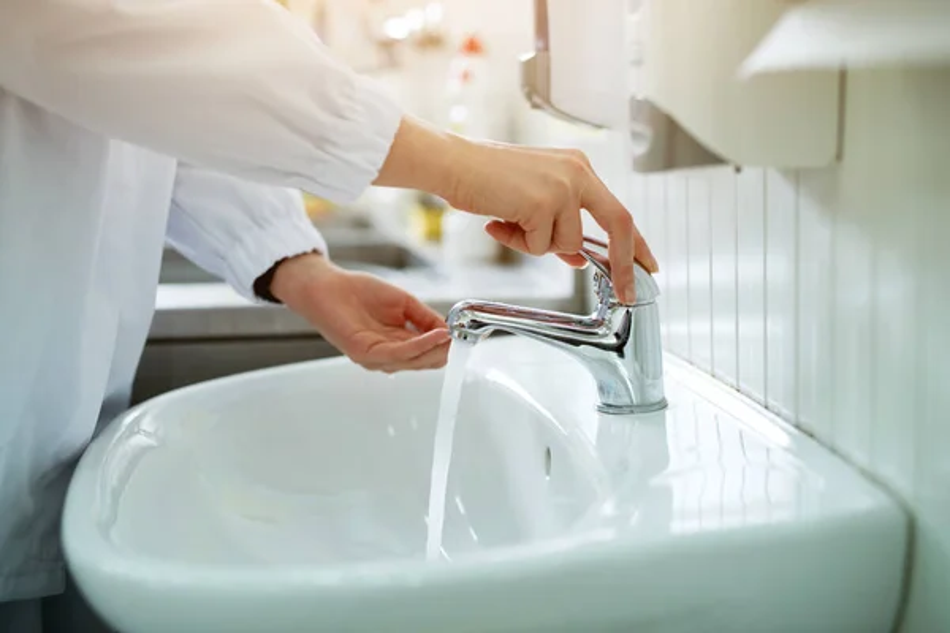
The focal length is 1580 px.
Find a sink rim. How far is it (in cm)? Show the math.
Position in the image: (399, 570)
Edge pixels: (64, 538), (874, 488)
Span in pixels = sqrt((874 - 64)**2 + (538 - 488)**2) = 812 px
True span ~ 48.7 cm
Depth = focal length * true span / span in pixels = 1580 * 48.7 / 812 = 94.8 cm
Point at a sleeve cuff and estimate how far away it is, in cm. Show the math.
Position in the image: (361, 143)
Edge pixels: (338, 201), (382, 89)
Span in pixels = sqrt((382 - 338)**2 + (201 - 89)**2) = 120 px
True span ~ 8.0 cm
Depth = focal length * true span / span in pixels = 1580 * 8.0 / 120 = 105.3 cm
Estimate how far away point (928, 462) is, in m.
1.002
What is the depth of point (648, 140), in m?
1.274
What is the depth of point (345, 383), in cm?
144.5
